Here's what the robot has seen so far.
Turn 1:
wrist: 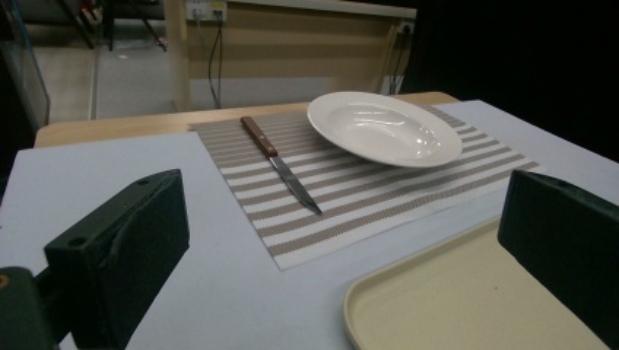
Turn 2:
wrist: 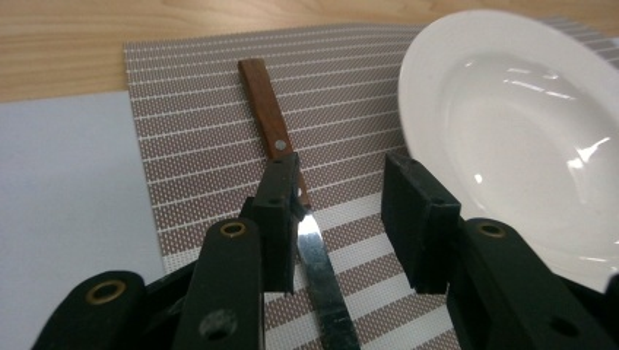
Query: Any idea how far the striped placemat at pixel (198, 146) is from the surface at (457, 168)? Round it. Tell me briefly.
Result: ~0.16 metres
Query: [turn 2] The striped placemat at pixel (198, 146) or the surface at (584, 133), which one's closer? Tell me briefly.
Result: Closer: the striped placemat at pixel (198, 146)
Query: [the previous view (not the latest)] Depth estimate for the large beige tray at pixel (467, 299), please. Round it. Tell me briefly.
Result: It's roughly 0.26 metres from the lens.
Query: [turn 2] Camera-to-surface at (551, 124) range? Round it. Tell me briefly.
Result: It's about 0.23 metres away.
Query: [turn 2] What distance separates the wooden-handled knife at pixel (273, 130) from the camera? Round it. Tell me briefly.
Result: The wooden-handled knife at pixel (273, 130) sits about 0.18 metres away.
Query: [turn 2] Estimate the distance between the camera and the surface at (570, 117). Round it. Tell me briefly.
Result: 0.23 metres, roughly.
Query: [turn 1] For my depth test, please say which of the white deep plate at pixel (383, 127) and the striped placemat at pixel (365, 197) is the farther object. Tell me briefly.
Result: That's the white deep plate.
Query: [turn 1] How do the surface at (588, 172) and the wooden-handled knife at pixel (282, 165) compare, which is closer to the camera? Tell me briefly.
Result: It's the wooden-handled knife at pixel (282, 165).
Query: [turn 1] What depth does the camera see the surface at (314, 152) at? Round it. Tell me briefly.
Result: About 0.41 metres.
